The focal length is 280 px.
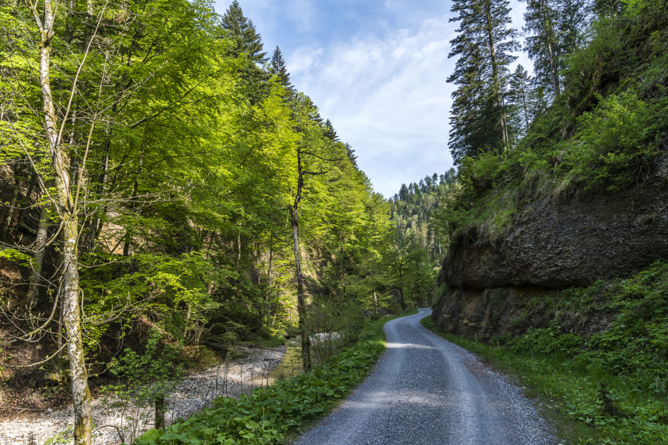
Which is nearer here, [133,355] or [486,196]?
[133,355]

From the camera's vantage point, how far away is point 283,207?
16.5 m

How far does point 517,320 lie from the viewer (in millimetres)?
11727

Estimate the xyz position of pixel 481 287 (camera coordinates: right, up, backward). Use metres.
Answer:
(8.23, -3.64, -15.77)

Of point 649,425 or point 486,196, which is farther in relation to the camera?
point 486,196

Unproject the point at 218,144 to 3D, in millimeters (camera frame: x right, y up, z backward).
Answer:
(-4829, 3270, -11844)

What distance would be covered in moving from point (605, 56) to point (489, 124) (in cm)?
991

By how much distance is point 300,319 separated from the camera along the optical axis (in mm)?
11125

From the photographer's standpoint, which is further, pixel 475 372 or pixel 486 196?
pixel 486 196

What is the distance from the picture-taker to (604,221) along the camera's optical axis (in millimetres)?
9320

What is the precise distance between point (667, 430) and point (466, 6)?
90.8 ft

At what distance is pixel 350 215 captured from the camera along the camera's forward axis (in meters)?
25.5

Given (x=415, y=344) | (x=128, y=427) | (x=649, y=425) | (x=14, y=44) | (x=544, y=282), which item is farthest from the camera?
(x=415, y=344)

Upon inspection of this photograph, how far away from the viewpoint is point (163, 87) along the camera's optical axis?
8.96 metres

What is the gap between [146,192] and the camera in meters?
10.1

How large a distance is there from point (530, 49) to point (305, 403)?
28865 mm

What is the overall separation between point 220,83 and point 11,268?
10.8 meters

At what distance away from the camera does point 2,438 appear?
7.16m

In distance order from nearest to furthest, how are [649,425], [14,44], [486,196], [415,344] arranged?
[649,425], [14,44], [415,344], [486,196]

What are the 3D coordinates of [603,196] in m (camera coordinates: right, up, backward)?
(9.10, 0.89, -9.58)

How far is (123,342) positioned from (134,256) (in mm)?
5582

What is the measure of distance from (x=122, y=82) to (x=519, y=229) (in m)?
15.6

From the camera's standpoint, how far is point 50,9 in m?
4.83
